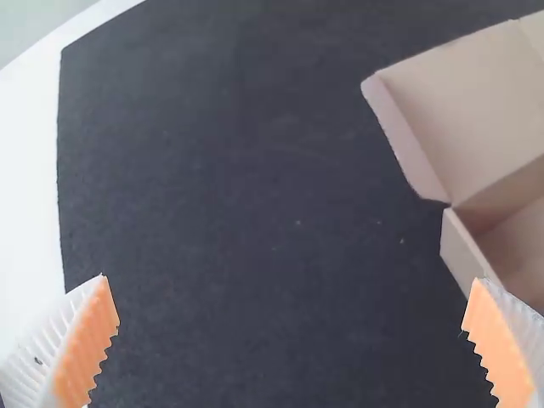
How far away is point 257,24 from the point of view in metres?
0.650

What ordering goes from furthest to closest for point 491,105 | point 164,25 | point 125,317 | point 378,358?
point 164,25 → point 125,317 → point 378,358 → point 491,105

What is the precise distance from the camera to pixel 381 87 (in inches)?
12.61

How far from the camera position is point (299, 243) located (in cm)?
45.6

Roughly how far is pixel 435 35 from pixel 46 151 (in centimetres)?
59.9

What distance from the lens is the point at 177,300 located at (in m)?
0.455

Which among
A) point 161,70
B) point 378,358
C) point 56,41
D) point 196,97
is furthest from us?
point 56,41

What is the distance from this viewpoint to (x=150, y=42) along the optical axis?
699 mm

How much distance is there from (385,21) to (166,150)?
0.343 metres

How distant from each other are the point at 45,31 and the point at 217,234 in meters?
0.807

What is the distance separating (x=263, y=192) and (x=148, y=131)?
204 mm

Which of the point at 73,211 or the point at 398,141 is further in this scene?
the point at 73,211

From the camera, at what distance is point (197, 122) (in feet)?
1.875

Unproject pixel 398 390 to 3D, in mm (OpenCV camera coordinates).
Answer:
(89, 152, 366)

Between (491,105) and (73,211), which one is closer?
(491,105)

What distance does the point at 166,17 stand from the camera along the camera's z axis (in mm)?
731

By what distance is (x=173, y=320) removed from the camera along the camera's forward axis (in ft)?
1.461

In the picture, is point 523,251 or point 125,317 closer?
point 523,251

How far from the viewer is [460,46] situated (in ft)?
1.196

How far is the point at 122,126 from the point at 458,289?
0.480 metres

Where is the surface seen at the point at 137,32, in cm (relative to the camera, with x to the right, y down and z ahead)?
(-27.5, -31.7, 73.1)

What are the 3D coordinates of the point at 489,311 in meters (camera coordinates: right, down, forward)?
(0.052, 0.026, 0.112)
